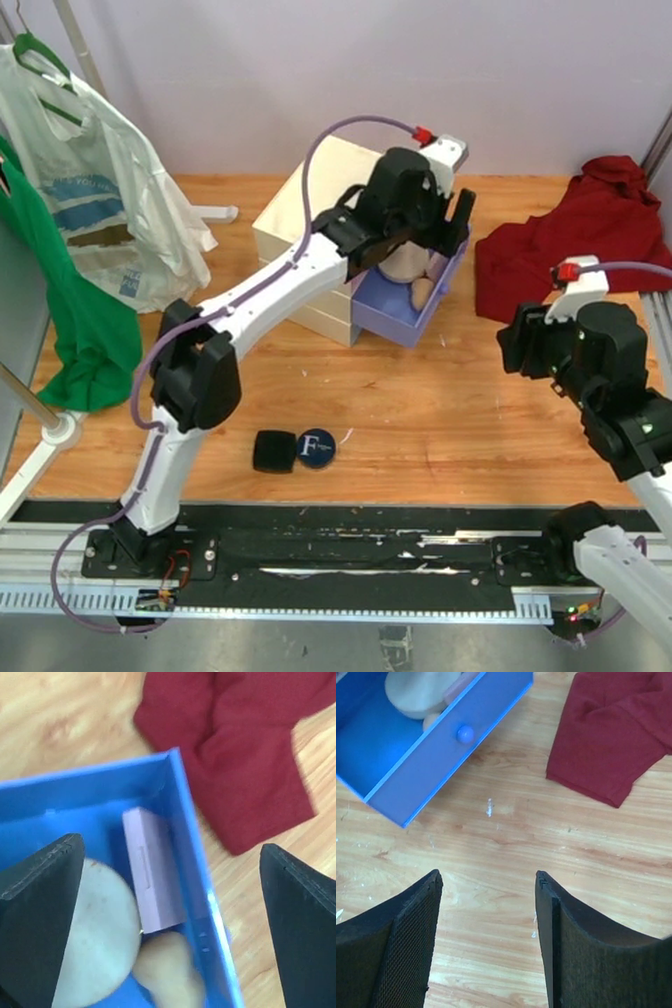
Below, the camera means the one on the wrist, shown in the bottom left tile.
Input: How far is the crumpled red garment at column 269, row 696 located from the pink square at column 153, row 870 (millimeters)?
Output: 249
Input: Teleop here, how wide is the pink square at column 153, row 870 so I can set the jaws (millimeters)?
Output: 30
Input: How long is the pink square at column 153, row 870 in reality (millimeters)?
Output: 77
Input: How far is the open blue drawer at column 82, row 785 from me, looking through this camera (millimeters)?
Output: 238
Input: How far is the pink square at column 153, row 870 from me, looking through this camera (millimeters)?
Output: 243
